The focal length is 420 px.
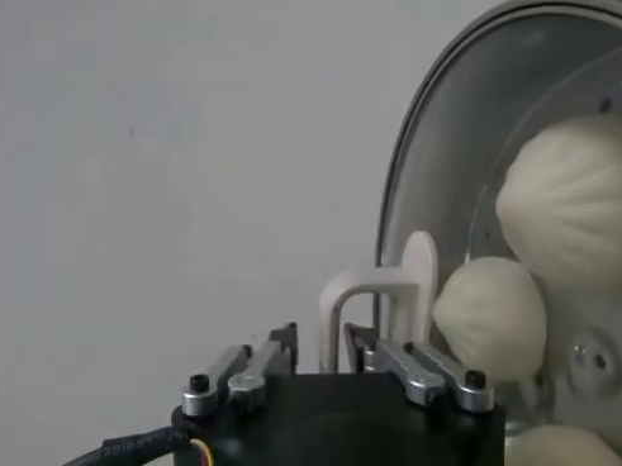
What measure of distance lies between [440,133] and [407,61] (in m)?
0.216

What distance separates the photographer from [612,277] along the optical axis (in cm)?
16.8

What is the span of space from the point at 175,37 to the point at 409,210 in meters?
0.302

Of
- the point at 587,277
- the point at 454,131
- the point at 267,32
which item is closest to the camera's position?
the point at 587,277

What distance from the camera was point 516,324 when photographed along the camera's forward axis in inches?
9.03

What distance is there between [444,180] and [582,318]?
4.74 inches

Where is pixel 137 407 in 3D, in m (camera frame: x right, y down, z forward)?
(-0.201, 0.201, 0.473)

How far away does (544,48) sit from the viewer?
198 mm

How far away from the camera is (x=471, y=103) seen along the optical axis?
26.2 cm

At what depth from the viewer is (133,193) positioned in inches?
17.38

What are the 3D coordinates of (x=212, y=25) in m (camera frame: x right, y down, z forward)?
(-0.101, -0.210, 0.420)

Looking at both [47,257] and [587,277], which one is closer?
[587,277]

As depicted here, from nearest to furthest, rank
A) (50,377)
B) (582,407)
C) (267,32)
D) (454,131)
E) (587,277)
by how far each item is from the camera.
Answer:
(587,277) → (582,407) → (454,131) → (267,32) → (50,377)

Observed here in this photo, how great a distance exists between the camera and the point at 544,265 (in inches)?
7.21

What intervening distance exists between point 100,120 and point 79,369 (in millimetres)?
278

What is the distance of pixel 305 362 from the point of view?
0.476 metres

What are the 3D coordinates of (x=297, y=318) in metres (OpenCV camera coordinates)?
(-0.016, 0.097, 0.473)

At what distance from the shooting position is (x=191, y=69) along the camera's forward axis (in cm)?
42.5

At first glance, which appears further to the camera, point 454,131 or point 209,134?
point 209,134

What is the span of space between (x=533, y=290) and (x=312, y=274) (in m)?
0.267

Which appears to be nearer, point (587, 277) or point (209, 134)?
point (587, 277)

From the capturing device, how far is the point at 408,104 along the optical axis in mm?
459

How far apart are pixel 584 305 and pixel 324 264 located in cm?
28.6
